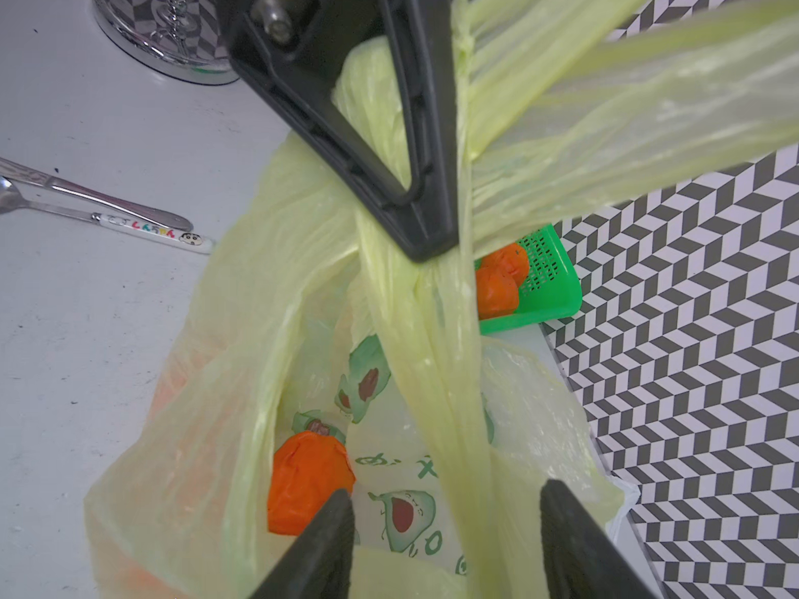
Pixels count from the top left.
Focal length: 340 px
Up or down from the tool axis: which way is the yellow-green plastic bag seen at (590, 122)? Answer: In the gripper's frame, pointing straight at the yellow-green plastic bag seen at (590, 122) requires the gripper to move up.
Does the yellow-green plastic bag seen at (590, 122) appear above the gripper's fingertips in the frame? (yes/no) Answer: Yes.
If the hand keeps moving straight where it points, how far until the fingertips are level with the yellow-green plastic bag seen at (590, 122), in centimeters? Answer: The remaining forward travel before the fingers are even with the yellow-green plastic bag seen at (590, 122) is 1.9 centimeters.
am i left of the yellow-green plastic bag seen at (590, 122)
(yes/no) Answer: Yes
